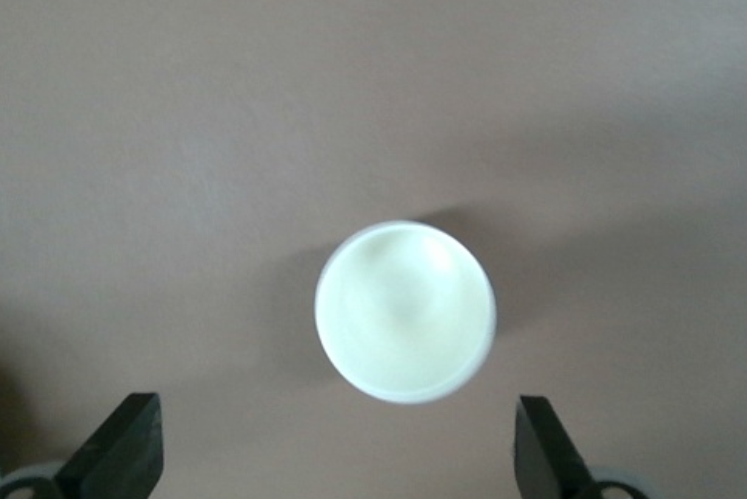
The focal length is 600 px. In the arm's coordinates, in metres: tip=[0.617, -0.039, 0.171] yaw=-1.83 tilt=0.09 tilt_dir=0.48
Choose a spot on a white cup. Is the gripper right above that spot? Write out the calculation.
White cup: at (404, 296)
Where the gripper would land: (376, 304)
Error right in the image ≈ 0.015 m
Error up in the image ≈ 0.004 m
Image right, in the arm's axes = (cos(yaw), sin(yaw)) = (cos(-1.83), sin(-1.83)) = (-0.256, -0.967)
Image up, in the arm's axes = (-sin(yaw), cos(yaw)) = (0.967, -0.256)
Move = error right × image right + error up × image up = 0.015 × (-0.256, -0.967) + 0.004 × (0.967, -0.256) = (0.000, -0.016) m
Goal = tip + move = (0.617, -0.039) + (0.000, -0.016) = (0.617, -0.055) m
Distance to move = √(0.000² + (-0.016)²) = 0.016 m
Lined up (within 0.02 m)? 0.016 < 0.02, so yes
